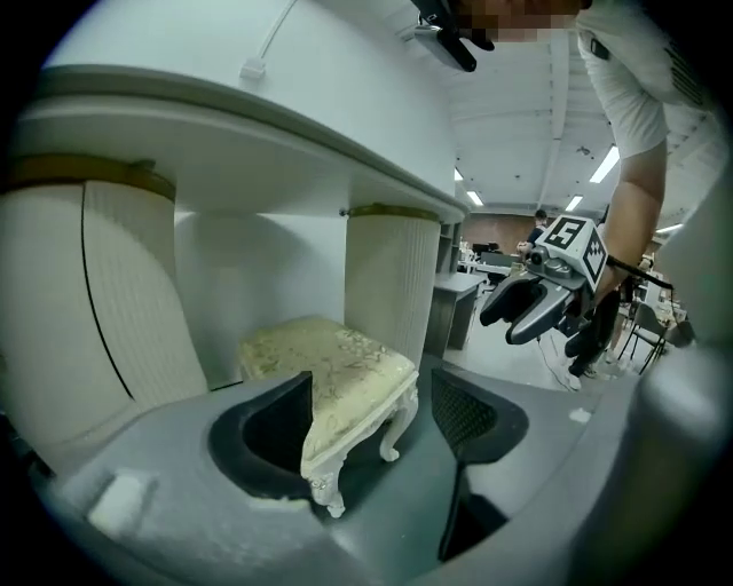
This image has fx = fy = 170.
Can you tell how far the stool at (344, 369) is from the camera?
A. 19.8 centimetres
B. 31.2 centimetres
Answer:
B. 31.2 centimetres
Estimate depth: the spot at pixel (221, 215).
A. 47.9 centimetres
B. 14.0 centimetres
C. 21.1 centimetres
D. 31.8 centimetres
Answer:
A. 47.9 centimetres
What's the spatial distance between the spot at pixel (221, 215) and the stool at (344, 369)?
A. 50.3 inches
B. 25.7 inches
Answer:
B. 25.7 inches
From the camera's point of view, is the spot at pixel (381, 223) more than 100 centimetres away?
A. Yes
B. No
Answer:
B. No
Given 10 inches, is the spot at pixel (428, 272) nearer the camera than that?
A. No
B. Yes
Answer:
A. No
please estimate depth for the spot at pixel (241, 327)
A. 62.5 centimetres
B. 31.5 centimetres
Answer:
A. 62.5 centimetres
